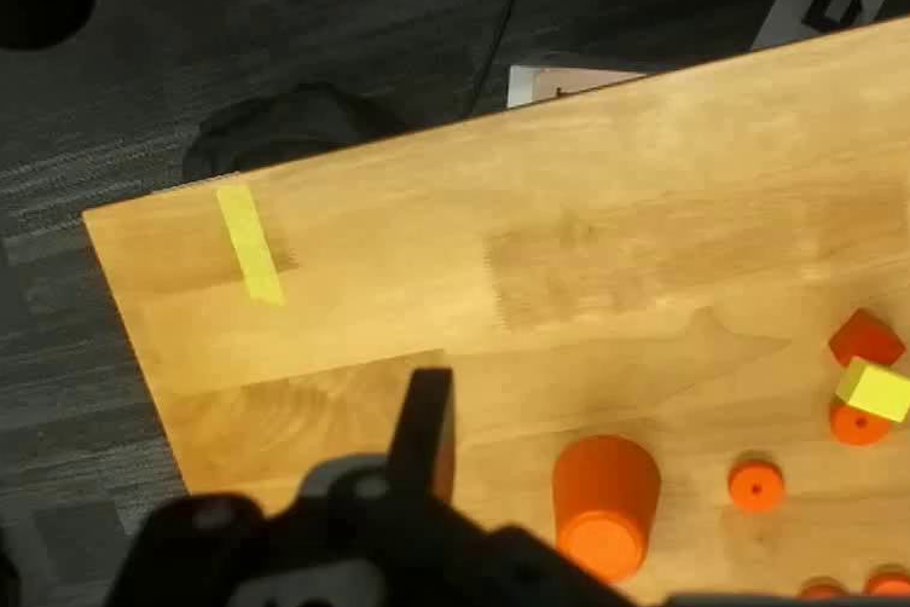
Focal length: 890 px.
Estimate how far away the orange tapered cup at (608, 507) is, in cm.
58.5
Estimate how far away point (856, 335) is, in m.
0.56
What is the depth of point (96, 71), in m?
1.42
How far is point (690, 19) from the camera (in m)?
1.26
